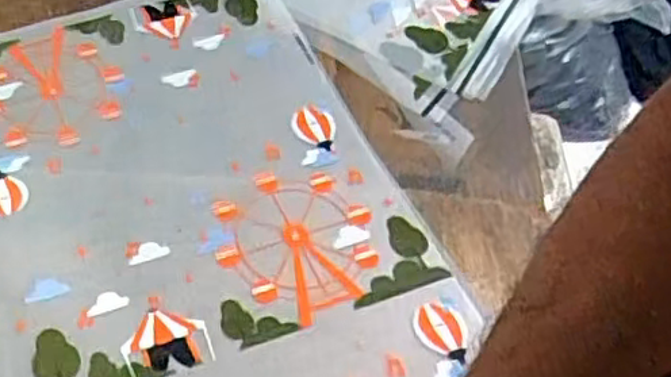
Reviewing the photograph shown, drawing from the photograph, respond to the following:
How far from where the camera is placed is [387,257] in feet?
2.069

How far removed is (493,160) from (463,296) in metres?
0.140

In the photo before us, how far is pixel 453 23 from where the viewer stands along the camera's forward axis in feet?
2.588

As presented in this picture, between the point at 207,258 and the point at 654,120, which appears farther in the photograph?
the point at 207,258

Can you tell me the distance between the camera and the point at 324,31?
0.768 metres

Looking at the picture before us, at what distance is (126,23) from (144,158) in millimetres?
159

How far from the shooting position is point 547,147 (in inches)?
29.90

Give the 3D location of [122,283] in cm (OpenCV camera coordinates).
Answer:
(-15.4, 6.8, 58.6)

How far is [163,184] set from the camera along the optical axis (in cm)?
64.9

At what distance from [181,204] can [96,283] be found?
9.4cm

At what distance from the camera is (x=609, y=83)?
1.847 metres

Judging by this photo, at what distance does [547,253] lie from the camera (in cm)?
39.2

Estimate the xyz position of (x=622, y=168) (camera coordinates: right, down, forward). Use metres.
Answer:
(0.125, -0.010, 0.380)

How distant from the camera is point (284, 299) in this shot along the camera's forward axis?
0.597 m

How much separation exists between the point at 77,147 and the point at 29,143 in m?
0.041

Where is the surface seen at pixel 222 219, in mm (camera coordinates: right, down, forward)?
(-88, 24, 631)

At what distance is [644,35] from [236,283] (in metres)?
1.518

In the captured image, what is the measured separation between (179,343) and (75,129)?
0.221m

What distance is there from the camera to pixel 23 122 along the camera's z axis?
669 millimetres
